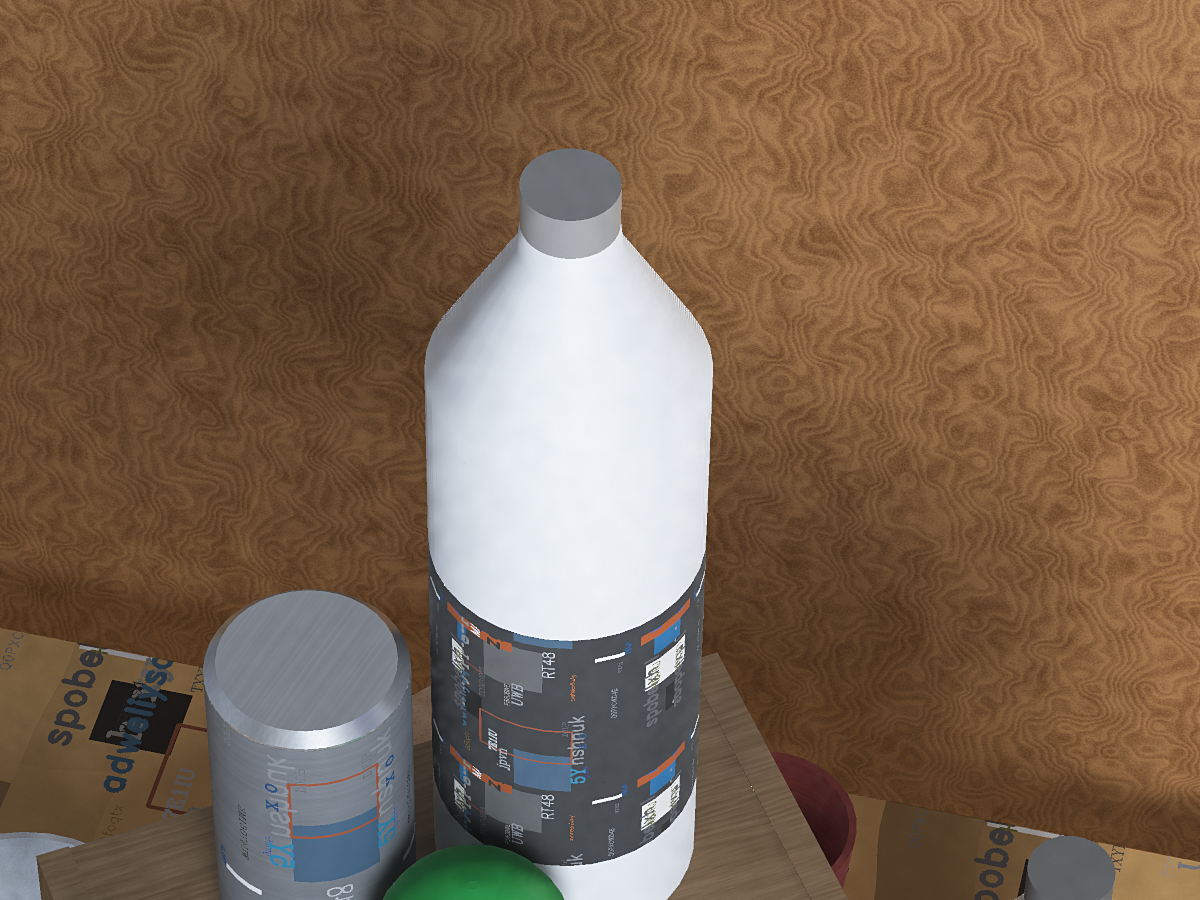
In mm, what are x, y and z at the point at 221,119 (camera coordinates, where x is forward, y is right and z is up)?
(2018, -151, 132)

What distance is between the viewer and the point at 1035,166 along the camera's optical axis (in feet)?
6.335

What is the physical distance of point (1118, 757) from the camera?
2.176 meters

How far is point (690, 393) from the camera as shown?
60.14 inches

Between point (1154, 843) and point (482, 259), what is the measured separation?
418 millimetres

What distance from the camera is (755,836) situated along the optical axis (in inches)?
67.58

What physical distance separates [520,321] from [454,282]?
0.556 m

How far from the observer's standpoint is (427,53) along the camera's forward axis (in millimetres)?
1964

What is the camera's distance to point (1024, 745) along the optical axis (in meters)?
2.186

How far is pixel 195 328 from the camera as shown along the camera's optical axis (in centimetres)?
211.4

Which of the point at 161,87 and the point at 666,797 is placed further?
the point at 161,87

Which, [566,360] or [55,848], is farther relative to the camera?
[55,848]

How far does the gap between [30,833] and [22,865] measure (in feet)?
0.049

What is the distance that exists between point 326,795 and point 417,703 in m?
0.519

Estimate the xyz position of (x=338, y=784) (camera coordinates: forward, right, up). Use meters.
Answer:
(1.605, -0.083, -0.106)

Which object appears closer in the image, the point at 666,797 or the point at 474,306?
the point at 474,306

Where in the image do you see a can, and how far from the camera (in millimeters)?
[310,749], 1589 millimeters

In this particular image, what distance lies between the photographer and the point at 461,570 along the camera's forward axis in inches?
61.78
